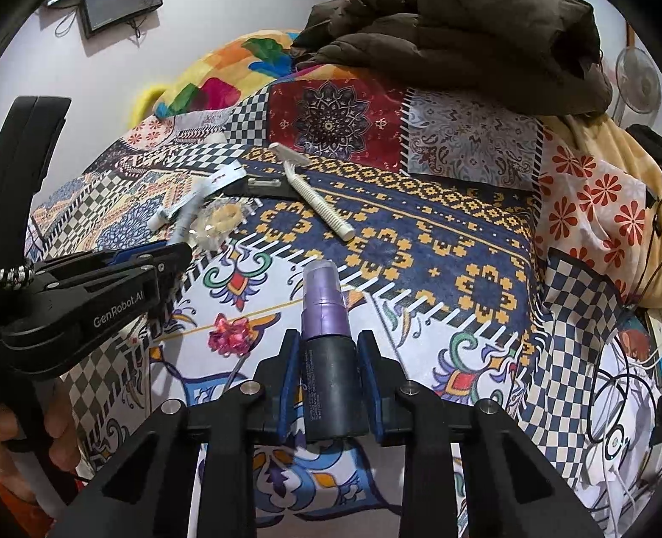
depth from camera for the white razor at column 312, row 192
roughly 7.2 inches
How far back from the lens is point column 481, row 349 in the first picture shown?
roughly 4.5 inches
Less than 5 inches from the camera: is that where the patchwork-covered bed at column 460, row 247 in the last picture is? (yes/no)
no
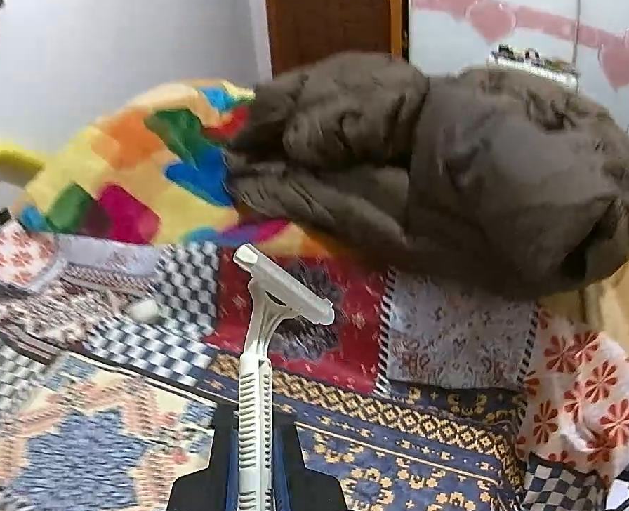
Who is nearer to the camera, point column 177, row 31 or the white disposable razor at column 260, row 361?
the white disposable razor at column 260, row 361
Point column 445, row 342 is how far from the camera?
roughly 15.9 inches
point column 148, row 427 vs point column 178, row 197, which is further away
point column 178, row 197
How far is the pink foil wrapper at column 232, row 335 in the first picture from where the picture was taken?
roughly 5.3 inches
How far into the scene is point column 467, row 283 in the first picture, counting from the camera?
roughly 5.5 inches
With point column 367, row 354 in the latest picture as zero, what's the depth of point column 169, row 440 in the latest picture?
roughly -4.5 inches
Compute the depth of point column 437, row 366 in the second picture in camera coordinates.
roughly 15.8 inches
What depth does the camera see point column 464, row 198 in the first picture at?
roughly 7.2 inches
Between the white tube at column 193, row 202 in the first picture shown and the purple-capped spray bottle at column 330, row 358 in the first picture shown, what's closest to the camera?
the purple-capped spray bottle
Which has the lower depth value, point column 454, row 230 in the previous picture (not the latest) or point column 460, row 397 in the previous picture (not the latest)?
point column 460, row 397 in the previous picture (not the latest)
